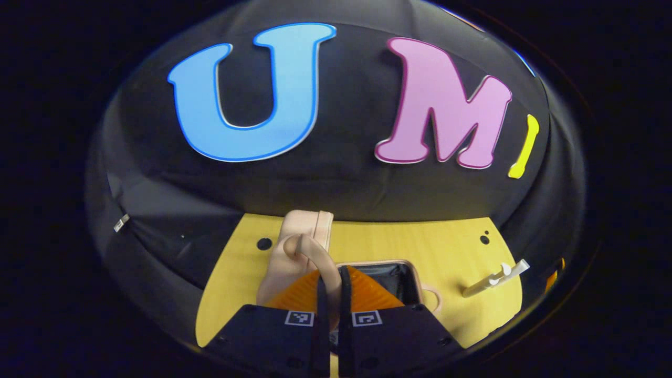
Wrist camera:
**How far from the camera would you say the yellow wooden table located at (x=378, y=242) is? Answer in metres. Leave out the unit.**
0.545

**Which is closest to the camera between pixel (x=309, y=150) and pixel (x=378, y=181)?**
pixel (x=309, y=150)

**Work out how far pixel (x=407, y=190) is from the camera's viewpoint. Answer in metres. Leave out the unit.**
0.423

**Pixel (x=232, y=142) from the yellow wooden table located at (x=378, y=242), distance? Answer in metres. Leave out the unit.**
0.532

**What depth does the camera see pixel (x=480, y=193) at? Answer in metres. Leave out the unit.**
0.440

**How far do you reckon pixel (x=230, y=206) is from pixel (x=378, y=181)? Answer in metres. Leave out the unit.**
0.496

